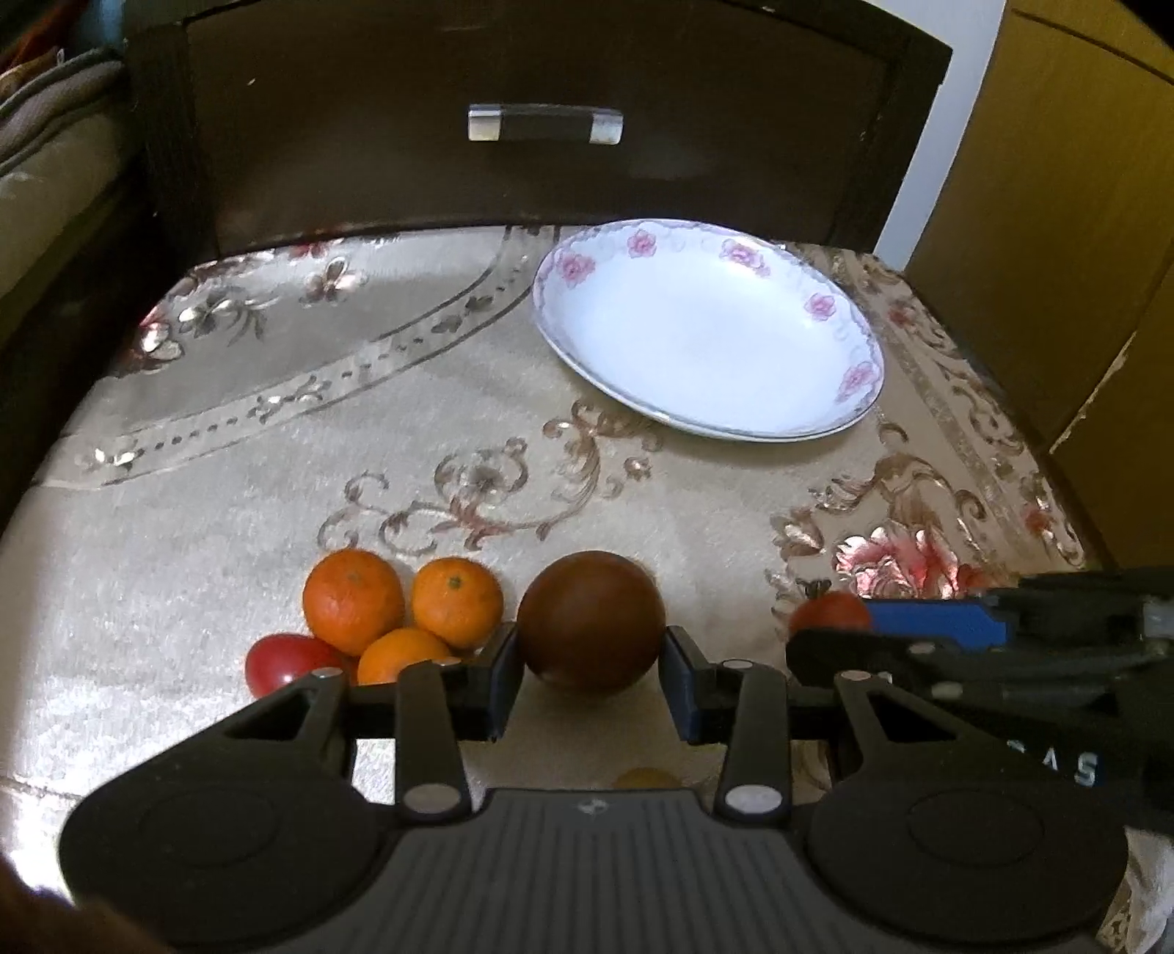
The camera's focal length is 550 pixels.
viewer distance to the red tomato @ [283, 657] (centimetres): 14
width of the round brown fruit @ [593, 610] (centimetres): 4
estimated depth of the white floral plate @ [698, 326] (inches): 11
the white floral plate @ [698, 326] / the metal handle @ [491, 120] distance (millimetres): 170
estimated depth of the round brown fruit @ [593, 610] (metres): 0.13
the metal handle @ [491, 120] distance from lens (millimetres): 248
